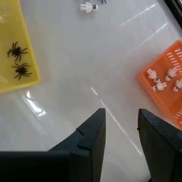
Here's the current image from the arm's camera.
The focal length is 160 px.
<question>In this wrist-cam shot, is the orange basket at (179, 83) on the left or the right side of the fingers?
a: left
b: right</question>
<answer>b: right</answer>
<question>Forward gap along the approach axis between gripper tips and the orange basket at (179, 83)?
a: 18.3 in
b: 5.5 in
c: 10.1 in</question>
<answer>c: 10.1 in</answer>
